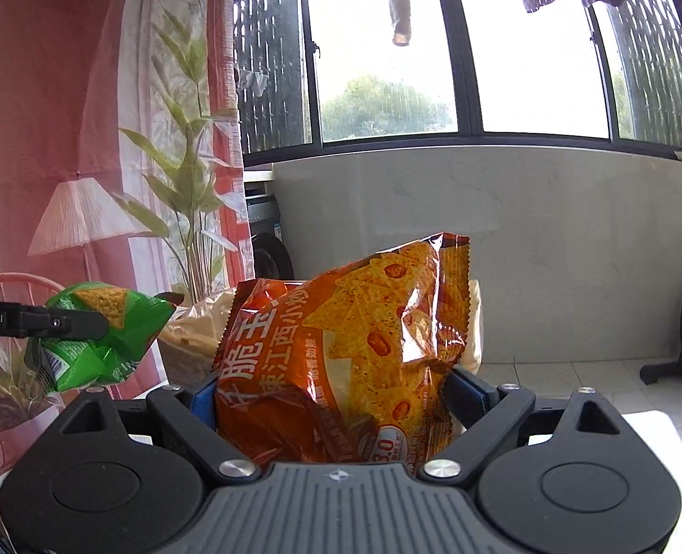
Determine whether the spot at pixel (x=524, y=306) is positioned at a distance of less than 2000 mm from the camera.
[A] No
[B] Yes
B
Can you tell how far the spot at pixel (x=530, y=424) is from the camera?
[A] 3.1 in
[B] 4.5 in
A
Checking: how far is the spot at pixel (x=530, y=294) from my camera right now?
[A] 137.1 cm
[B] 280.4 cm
A
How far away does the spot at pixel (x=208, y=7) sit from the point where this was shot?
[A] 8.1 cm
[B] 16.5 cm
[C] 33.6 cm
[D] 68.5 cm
D
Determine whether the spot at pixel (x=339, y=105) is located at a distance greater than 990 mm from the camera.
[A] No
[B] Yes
B
